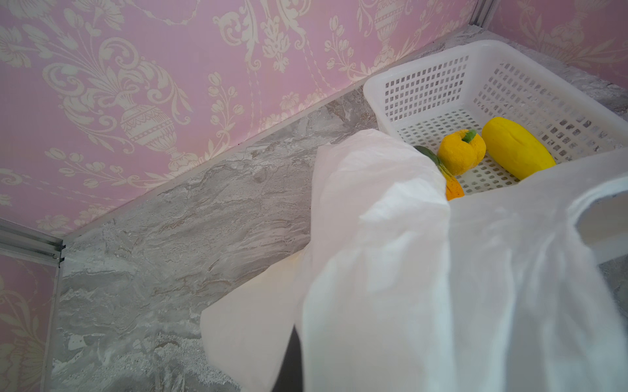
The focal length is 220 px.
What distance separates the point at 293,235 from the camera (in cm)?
38.6

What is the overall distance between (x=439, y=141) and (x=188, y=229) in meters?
0.512

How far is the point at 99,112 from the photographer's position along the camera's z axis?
0.369m

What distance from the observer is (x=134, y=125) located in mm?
406

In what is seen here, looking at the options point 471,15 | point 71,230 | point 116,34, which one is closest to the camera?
point 116,34

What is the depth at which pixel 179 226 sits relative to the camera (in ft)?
1.419

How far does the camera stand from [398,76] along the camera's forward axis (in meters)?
0.398

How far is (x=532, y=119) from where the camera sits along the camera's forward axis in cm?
36.2

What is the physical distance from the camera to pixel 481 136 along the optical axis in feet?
1.274

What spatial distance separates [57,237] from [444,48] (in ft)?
3.321

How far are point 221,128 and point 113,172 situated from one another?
227 millimetres

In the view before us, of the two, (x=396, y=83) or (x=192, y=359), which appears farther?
(x=396, y=83)

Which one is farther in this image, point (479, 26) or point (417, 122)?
point (479, 26)

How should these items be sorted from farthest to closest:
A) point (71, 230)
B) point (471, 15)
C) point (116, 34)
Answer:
point (471, 15) → point (71, 230) → point (116, 34)

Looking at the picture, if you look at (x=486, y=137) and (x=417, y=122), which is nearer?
(x=486, y=137)

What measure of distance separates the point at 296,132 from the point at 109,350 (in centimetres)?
48.4

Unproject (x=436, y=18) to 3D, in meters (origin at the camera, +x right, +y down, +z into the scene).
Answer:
(0.326, -0.424, 0.574)

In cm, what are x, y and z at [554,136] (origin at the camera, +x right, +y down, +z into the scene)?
(37.4, -8.1, 33.9)

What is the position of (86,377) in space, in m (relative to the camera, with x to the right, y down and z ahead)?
(-0.335, 0.258, 0.327)

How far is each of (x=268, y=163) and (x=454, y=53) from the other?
1.315 feet

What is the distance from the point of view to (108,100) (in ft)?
1.192

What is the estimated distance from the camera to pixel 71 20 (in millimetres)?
288

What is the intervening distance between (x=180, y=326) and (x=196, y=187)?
24.8 cm
